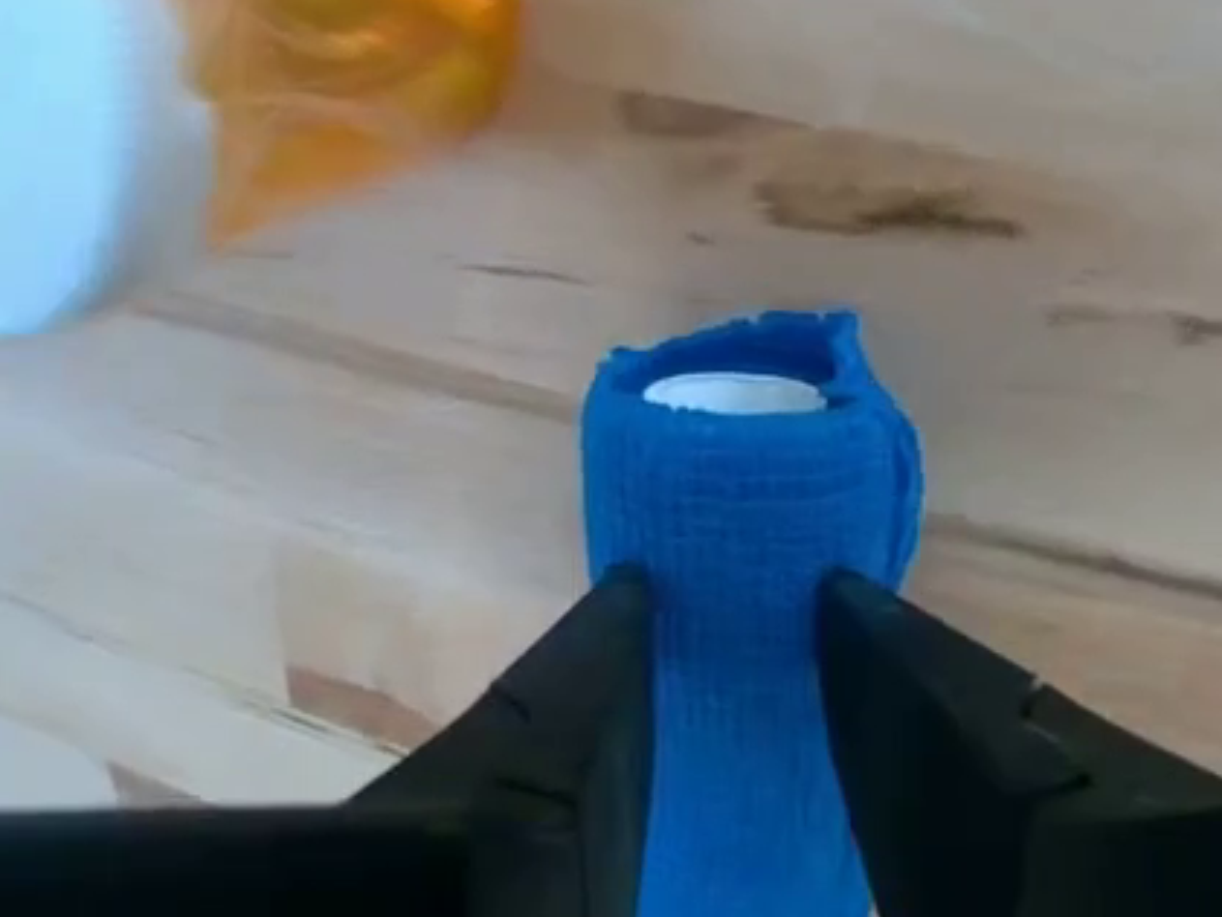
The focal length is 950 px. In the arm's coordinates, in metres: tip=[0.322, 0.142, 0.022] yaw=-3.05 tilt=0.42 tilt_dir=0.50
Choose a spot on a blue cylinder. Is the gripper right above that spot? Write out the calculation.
Blue cylinder: pixel (747, 544)
Going straight down, the gripper lands at: (753, 604)
Error right in the image ≈ -0.001 m
Error up in the image ≈ 0.009 m
Image right, in the arm's axes = (cos(yaw), sin(yaw)) = (cos(-3.05), sin(-3.05)) = (-0.996, -0.091)
Image up, in the arm's axes = (-sin(yaw), cos(yaw)) = (0.091, -0.996)
Move = error right × image right + error up × image up = -0.001 × (-0.996, -0.091) + 0.009 × (0.091, -0.996) = (0.002, -0.009) m
New position = tip + move = (0.322, 0.142) + (0.002, -0.009) = (0.324, 0.133) m
Distance to move = √(0.002² + (-0.009)²) = 0.009 m
Lined up (within 0.02 m)? 0.009 < 0.02, so yes
